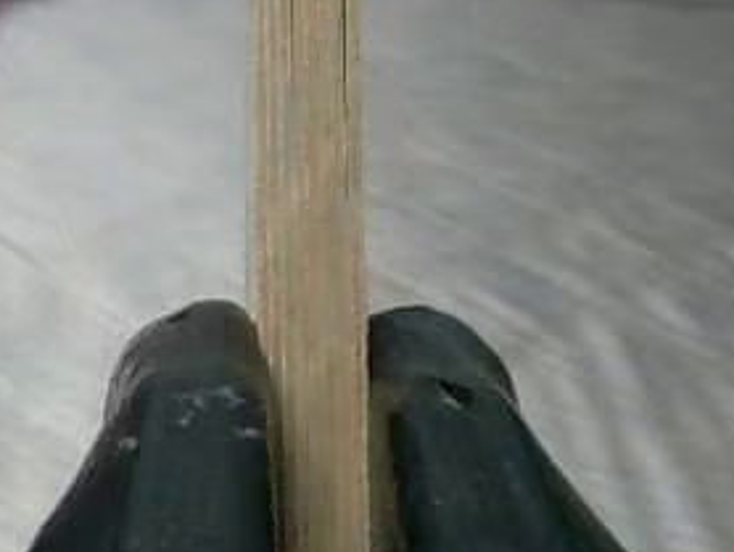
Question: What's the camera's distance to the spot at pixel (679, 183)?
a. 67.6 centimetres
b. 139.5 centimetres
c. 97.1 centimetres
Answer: c

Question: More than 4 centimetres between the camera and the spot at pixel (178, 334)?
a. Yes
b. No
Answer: a

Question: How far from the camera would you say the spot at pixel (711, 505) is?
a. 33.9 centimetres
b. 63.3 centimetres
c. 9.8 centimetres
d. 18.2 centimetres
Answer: b

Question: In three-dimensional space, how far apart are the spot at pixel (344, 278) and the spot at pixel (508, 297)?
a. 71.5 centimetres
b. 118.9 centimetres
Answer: a

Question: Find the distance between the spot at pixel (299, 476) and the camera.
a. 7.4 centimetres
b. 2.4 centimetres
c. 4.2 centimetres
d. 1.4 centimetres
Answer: a

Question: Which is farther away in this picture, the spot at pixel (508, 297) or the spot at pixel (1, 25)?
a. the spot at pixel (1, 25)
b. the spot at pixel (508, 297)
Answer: a

